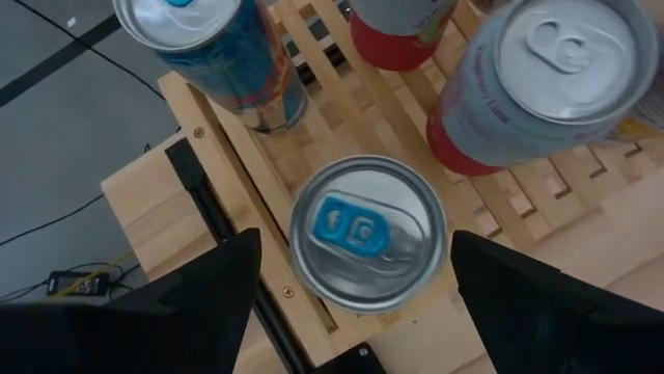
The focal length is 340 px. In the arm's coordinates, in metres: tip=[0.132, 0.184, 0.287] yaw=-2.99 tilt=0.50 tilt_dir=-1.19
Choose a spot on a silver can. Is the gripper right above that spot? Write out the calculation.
Silver can: pixel (367, 230)
Going straight down, the gripper lands at: (365, 248)
Offset right in the image ≈ 0.001 m
Offset up in the image ≈ 0.007 m
Image right, in the arm's axes = (cos(yaw), sin(yaw)) = (cos(-2.99), sin(-2.99)) = (-0.989, -0.151)
Image up, in the arm's axes = (-sin(yaw), cos(yaw)) = (0.151, -0.989)
Move = offset right · image right + offset up · image up = 0.001 · (-0.989, -0.151) + 0.007 · (0.151, -0.989) = (0.000, -0.007) m
Target = tip + move = (0.132, 0.184) + (0.000, -0.007) = (0.132, 0.177) m
Distance to move = √(0.000² + (-0.007)²) = 0.007 m
Lined up (within 0.02 m)? 0.007 < 0.02, so yes
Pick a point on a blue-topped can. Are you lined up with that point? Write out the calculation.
Blue-topped can: pixel (213, 36)
Going straight down, the gripper lands at: (365, 248)
Offset right in the image ≈ -0.055 m
Offset up in the image ≈ 0.077 m
Image right, in the arm's axes = (cos(yaw), sin(yaw)) = (cos(-2.99), sin(-2.99)) = (-0.989, -0.151)
Image up, in the arm's axes = (-sin(yaw), cos(yaw)) = (0.151, -0.989)
Move = offset right · image right + offset up · image up = -0.055 · (-0.989, -0.151) + 0.077 · (0.151, -0.989) = (0.066, -0.068) m
Target = tip + move = (0.132, 0.184) + (0.066, -0.068) = (0.198, 0.116) m
Distance to move = √(0.066² + (-0.068)²) = 0.095 m
Lined up (within 0.02 m)? 0.095 ≥ 0.02, so no
